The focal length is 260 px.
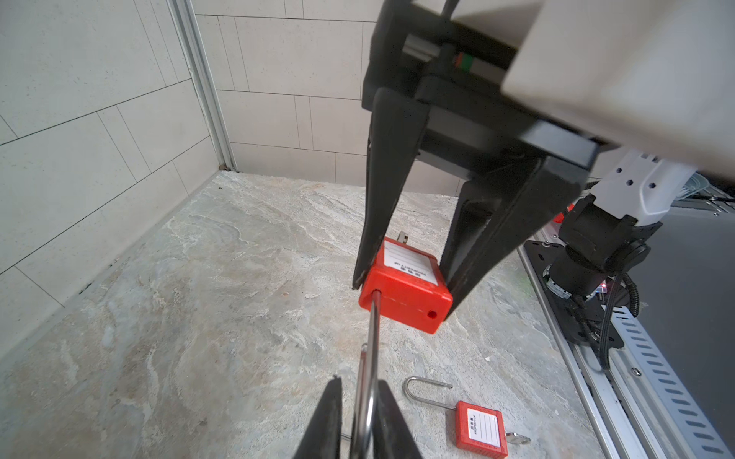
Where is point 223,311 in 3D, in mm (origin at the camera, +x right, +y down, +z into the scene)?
(-197, 96, 386)

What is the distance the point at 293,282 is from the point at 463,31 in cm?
39.0

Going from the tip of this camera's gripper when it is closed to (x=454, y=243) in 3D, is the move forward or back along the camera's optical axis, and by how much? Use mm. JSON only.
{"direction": "forward", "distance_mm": 44}

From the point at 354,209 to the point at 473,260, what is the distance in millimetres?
476

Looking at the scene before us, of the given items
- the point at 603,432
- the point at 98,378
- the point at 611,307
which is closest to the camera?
the point at 603,432

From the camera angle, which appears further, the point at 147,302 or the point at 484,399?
the point at 147,302

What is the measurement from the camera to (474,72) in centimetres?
9.0

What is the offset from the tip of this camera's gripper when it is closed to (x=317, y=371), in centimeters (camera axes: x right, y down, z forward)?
(-4.6, 10.1, 23.2)

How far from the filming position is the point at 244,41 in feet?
1.84

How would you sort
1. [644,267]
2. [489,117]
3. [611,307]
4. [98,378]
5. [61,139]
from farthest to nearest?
[644,267], [61,139], [611,307], [98,378], [489,117]

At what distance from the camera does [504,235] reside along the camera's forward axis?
0.11 metres

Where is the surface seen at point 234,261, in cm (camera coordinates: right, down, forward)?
(-21.4, 3.0, 46.0)

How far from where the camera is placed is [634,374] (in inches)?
12.85

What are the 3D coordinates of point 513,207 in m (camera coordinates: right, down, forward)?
(0.063, -0.013, 0.101)

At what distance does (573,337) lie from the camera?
0.36m

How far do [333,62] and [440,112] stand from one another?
0.58 metres

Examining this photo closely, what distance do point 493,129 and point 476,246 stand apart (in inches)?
1.79

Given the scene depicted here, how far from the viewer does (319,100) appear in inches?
24.20

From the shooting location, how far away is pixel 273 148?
70.9 cm

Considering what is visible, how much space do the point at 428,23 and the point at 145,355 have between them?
0.44 m

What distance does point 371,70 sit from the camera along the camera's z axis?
0.11 m

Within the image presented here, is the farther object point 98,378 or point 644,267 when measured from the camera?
point 644,267

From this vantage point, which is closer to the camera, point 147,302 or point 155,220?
point 147,302

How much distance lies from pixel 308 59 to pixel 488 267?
0.62m

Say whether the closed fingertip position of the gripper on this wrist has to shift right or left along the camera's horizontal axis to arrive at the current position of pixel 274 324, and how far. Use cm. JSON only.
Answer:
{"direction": "left", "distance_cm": 11.6}

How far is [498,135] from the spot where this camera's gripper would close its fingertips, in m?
0.10

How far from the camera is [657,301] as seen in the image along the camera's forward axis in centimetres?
41.2
